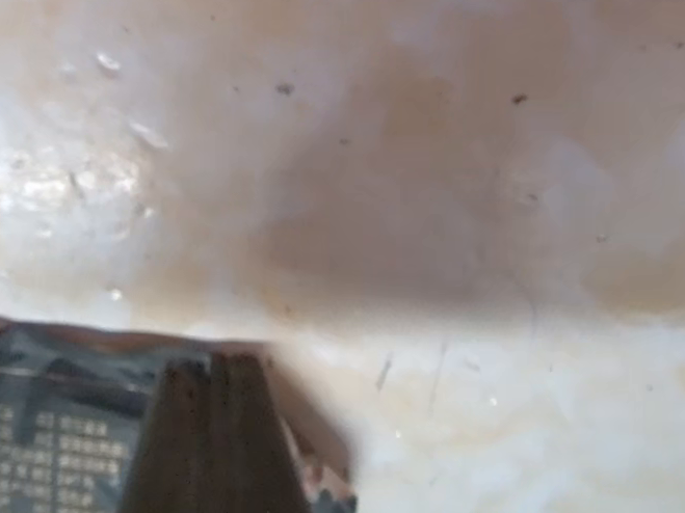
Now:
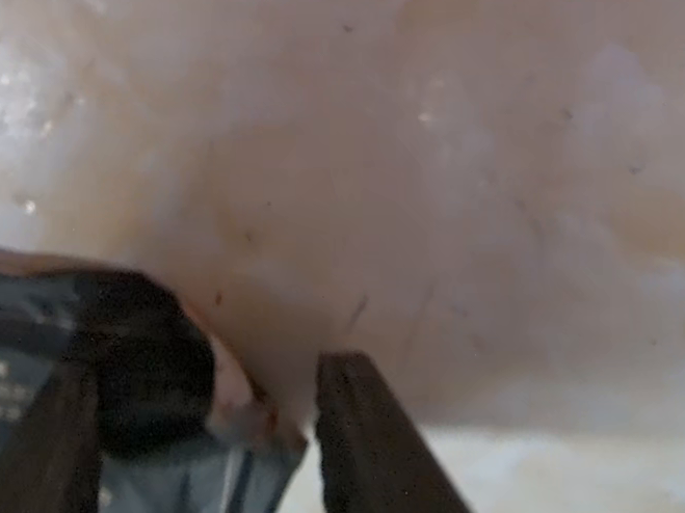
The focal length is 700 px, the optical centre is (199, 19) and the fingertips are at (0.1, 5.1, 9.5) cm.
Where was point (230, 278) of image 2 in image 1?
[277, 346]
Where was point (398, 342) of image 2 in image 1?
[424, 395]
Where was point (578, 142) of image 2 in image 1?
[548, 219]
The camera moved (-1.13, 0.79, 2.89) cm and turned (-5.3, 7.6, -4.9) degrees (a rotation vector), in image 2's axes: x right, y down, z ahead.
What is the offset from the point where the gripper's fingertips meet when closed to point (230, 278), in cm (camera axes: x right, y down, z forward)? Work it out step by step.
Same point in image 1: (277, 346)
Lens distortion: small
Without the rotation = (277, 346) rotated by (5.3, -7.6, 4.9) degrees = (158, 271)
Disparity in x = 158 - 230 = -72 px
Pixels from centre = 158 - 199 = -41 px
Depth = (focal length * move right - pixels from centre * move ahead) / disparity = (700 * (-1.13) - (-41) * 2.89) / (-72) = (-791 - (-118.49)) / (-72) = -672.51 / (-72) = 9.3 cm
Right of the camera ~ 0.4 cm
Down from the camera ~ 3.2 cm
From the fingertips = (right, down, depth) - fingertips = (0.4, 3.2, 9.3) - (0.1, 5.1, 9.5) = (0.3, -1.9, -0.2) cm
Would the fingertips close on that exact spot? maybe
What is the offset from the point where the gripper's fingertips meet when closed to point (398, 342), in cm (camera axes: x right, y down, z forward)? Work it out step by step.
Same point in image 1: (424, 395)
Lens distortion: small
Without the rotation = (424, 395) rotated by (5.3, -7.6, 4.9) degrees = (290, 318)
Disparity in x = 290 - 398 = -108 px
Pixels from centre = 290 - 199 = 91 px
Depth = (focal length * move right - pixels from centre * move ahead) / disparity = (700 * (-1.13) - 91 * 2.89) / (-108) = (-791 - 262.99) / (-108) = -1053.99 / (-108) = 9.8 cm
Right of the camera ~ 2.8 cm
Down from the camera ~ 4.2 cm
From the fingertips = (right, down, depth) - fingertips = (2.8, 4.2, 9.8) - (0.1, 5.1, 9.5) = (2.7, -0.9, 0.3) cm
Would the fingertips close on that exact spot? maybe
